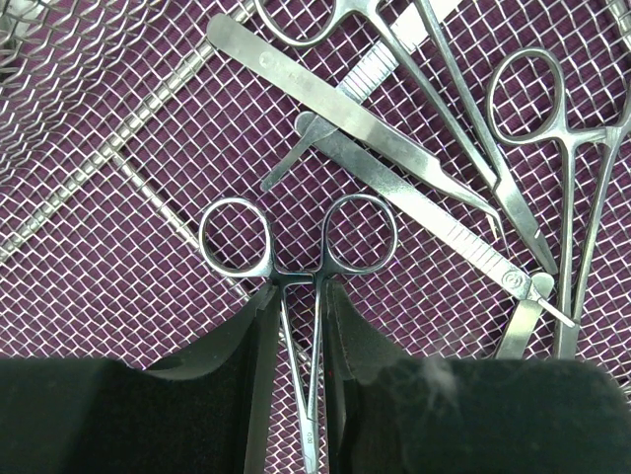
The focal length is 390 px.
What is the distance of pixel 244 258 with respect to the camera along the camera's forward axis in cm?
14.8

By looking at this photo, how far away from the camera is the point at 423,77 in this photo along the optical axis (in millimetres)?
116

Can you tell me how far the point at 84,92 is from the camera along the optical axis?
0.122m

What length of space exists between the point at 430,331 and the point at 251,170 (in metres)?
0.094

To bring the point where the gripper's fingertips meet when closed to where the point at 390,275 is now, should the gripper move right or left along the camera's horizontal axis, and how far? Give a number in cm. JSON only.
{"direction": "right", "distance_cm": 3.5}

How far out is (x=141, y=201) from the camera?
0.142 meters

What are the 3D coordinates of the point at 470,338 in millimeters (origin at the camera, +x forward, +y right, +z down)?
(157, 62, 39)

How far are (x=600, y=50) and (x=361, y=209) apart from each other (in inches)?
3.42

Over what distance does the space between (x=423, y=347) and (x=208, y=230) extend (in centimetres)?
9.8

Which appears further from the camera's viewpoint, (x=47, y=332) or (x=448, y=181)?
(x=47, y=332)

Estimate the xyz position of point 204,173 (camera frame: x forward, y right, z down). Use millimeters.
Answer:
(136, -40, -24)

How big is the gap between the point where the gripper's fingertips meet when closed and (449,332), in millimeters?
63

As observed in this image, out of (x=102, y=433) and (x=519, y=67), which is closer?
(x=102, y=433)

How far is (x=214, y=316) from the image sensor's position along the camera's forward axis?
0.520 ft

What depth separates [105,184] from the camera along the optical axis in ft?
0.462

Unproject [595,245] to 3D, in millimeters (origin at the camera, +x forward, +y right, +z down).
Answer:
(139, 100, 1)

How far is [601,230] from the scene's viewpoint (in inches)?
5.40

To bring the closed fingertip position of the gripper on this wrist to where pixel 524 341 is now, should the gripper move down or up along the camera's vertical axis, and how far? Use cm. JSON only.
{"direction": "down", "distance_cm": 2.0}

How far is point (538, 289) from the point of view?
14.4 cm

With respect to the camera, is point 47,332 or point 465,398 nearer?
point 465,398

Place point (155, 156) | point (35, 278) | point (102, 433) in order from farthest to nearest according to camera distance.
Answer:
point (35, 278)
point (155, 156)
point (102, 433)

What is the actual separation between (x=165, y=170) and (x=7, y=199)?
64 millimetres

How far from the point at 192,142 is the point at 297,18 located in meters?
0.053

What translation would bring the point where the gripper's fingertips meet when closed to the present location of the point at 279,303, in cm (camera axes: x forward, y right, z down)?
(-3.4, -0.5, 0.0)

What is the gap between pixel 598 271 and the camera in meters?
0.143

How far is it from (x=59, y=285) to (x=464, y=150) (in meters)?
0.164

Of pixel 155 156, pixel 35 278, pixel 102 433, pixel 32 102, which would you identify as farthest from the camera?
pixel 35 278
